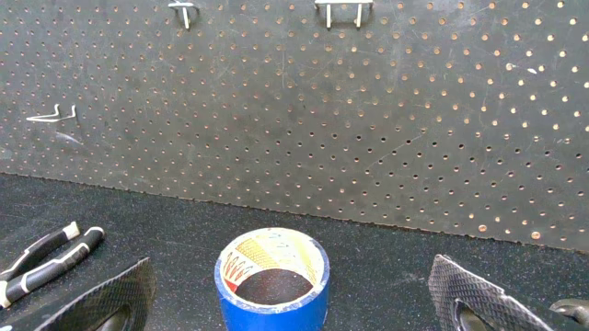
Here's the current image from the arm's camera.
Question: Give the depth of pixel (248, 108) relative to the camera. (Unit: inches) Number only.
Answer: 13.7

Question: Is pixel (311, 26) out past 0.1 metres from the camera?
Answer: yes

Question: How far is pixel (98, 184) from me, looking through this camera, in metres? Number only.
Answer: 0.440

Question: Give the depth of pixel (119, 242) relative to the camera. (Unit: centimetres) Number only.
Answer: 33.9

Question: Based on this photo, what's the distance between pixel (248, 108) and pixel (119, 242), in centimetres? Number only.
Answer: 21.0

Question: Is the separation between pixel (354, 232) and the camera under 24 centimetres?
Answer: no

